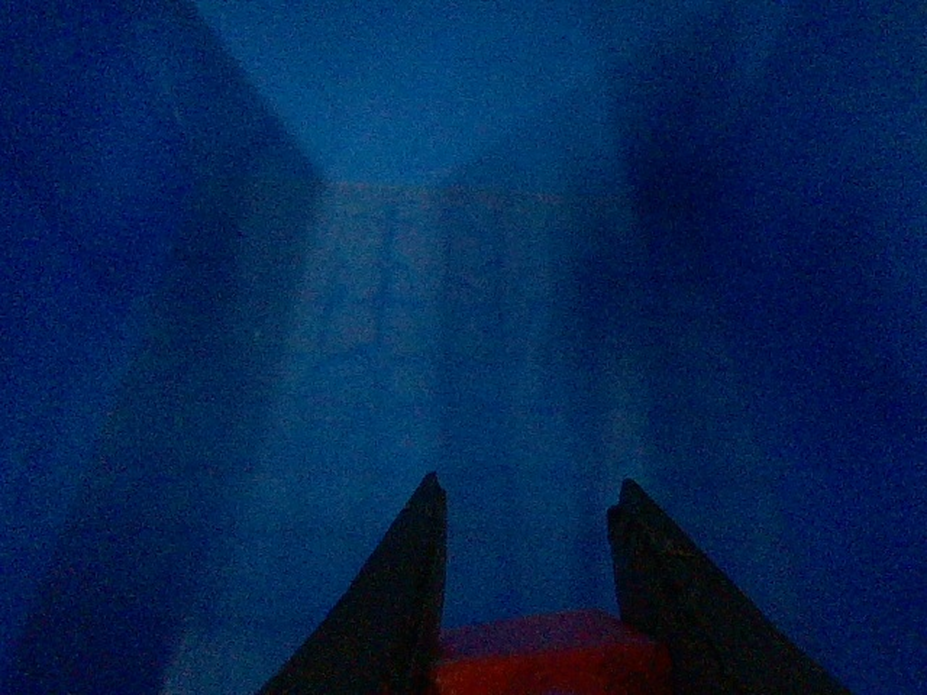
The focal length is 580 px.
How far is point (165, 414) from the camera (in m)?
0.262
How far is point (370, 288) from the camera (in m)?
0.307
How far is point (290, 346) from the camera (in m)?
0.285
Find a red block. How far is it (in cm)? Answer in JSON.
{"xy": [581, 652], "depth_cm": 6.9}
